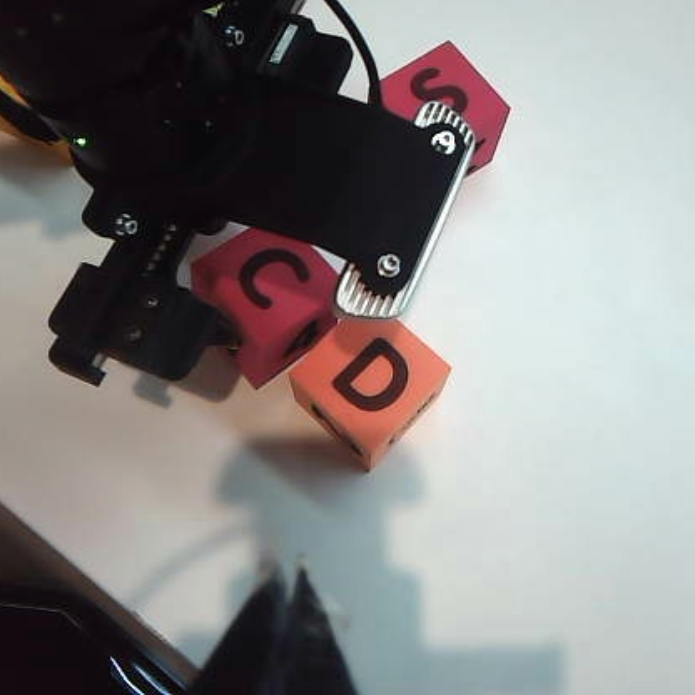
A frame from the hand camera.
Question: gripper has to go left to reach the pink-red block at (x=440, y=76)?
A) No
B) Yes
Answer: A

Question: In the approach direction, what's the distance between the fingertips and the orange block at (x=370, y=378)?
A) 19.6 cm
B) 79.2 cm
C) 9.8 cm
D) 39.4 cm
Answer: A

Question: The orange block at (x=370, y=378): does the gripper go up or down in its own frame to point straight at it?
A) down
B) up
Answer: A

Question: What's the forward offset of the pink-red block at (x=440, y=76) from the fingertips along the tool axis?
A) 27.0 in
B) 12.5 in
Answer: B

